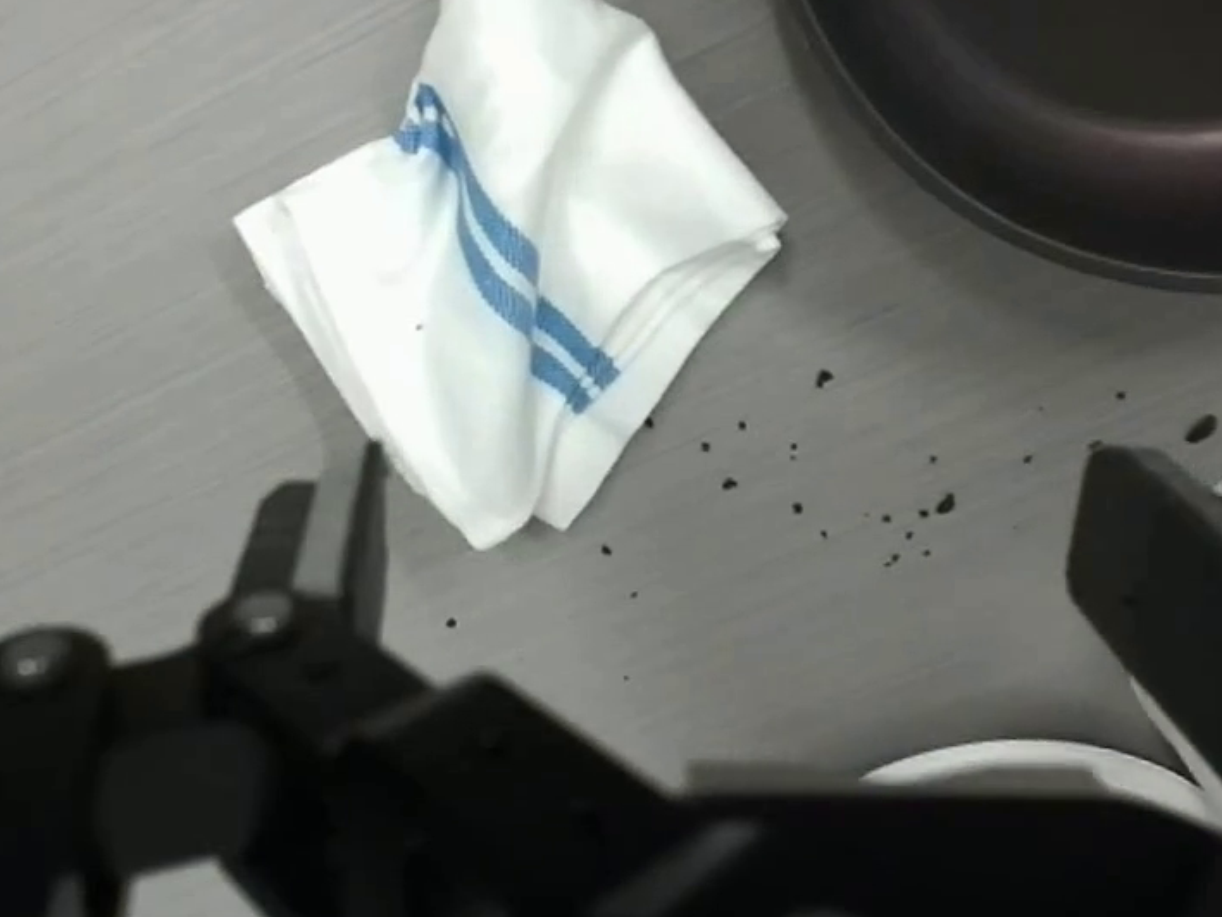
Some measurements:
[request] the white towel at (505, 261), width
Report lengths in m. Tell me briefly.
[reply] Just about 0.157 meters.
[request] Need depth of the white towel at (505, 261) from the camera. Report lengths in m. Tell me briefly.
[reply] I'd estimate 0.412 meters.
